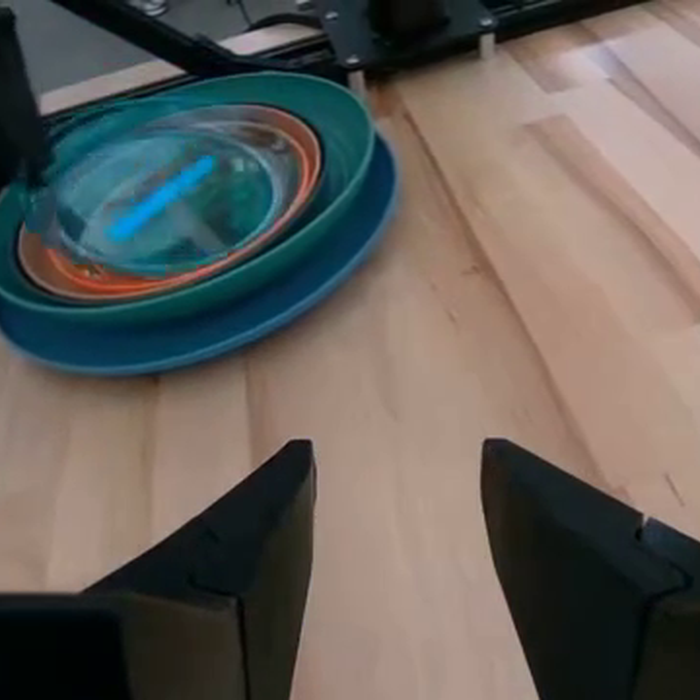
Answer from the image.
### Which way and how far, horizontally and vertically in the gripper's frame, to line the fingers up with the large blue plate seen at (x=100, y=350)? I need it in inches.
Move 5 inches left and 2 inches down.

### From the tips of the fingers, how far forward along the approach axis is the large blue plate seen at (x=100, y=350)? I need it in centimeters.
About 21 centimeters, forward only.

